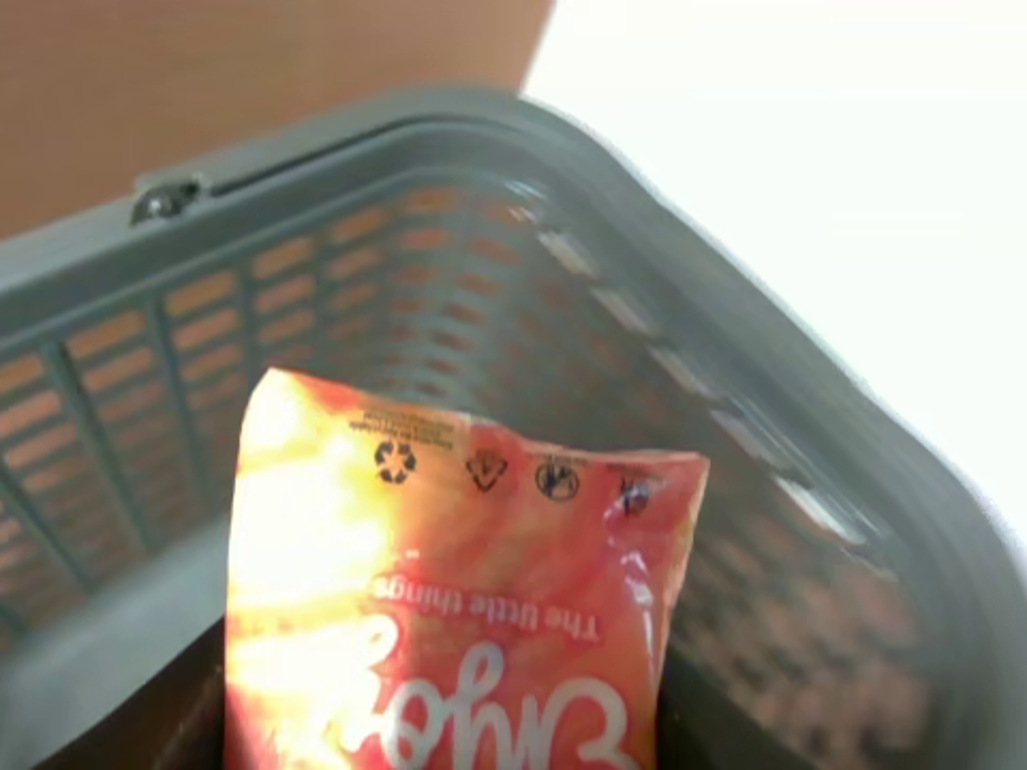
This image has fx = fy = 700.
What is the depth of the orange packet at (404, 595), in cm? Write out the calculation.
Physical size ~ 4.7 cm
Opposite edges: (229, 564), (664, 643)
Size in the image = sqrt((664 - 229)**2 + (643 - 564)**2) = 442 px
Distance from the camera = focal length * physical size / size in the image = 700 * 4.7 / 442 = 7.4 cm
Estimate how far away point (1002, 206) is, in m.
0.362
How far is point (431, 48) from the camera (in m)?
0.449
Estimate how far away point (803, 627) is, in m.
0.269
